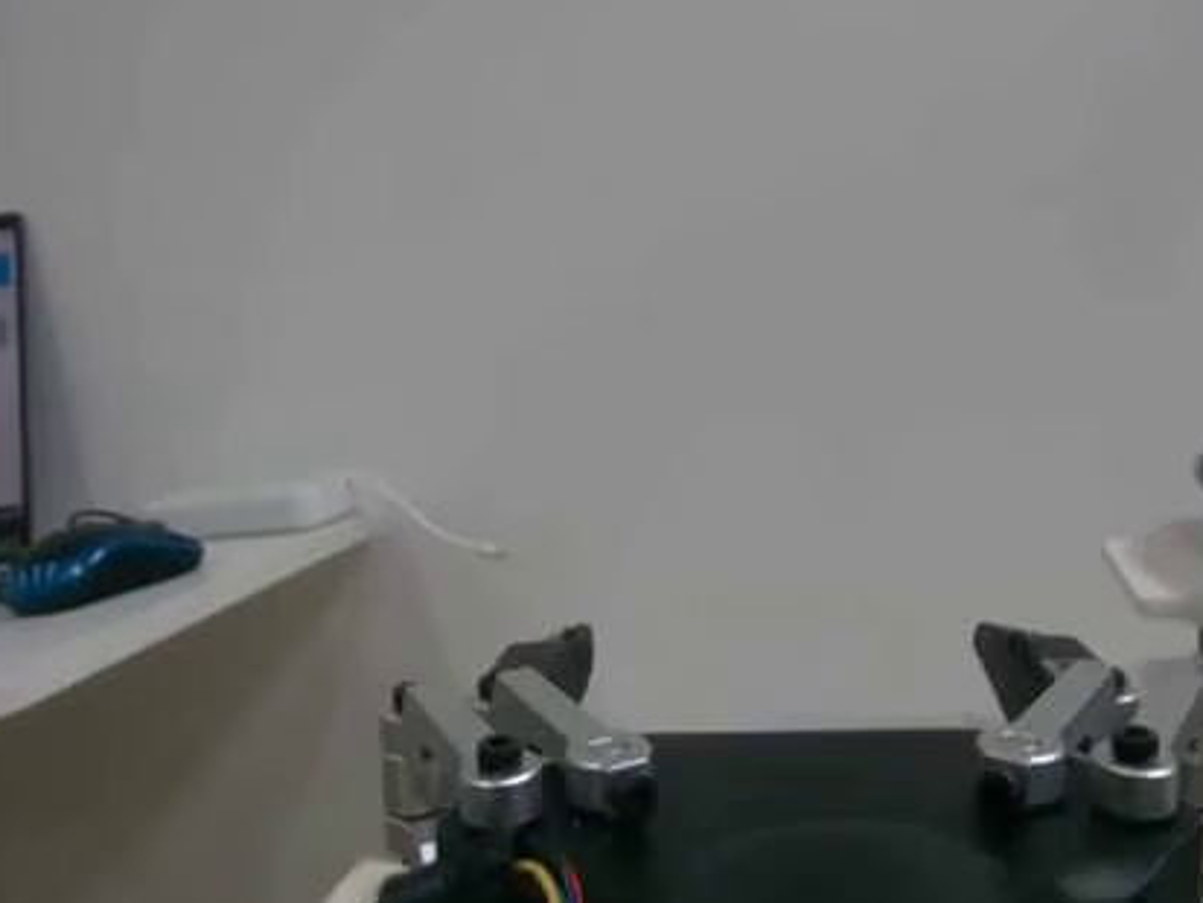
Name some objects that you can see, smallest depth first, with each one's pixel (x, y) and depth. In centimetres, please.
- blue computer mouse: [91, 560]; 48.7 cm
- white power adapter: [316, 502]; 63.7 cm

